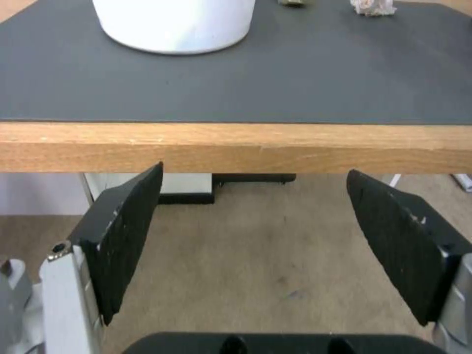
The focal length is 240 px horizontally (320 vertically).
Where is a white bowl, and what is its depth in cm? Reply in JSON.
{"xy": [158, 26], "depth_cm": 24.5}
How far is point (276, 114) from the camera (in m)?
0.205
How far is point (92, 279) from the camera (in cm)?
7.7
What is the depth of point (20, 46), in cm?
24.2
